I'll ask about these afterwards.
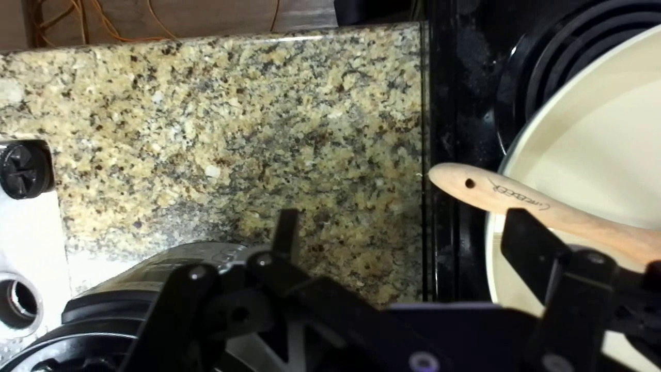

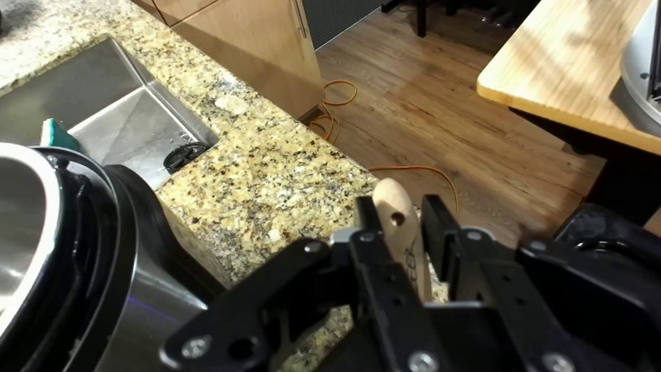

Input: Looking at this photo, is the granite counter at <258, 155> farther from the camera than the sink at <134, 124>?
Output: No.
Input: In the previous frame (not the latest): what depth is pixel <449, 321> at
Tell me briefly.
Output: About 93 mm from the camera.
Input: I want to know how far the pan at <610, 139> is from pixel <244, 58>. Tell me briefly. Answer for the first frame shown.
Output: Estimated: 316 mm.
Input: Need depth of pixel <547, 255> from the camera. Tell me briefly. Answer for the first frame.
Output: Around 129 mm.
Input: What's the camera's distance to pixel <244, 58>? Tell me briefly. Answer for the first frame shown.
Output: Around 371 mm.
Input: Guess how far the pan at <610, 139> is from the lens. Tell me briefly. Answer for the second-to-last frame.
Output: It's about 273 mm away.
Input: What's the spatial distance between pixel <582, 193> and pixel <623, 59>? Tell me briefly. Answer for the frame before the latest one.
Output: Around 96 mm, point to point.
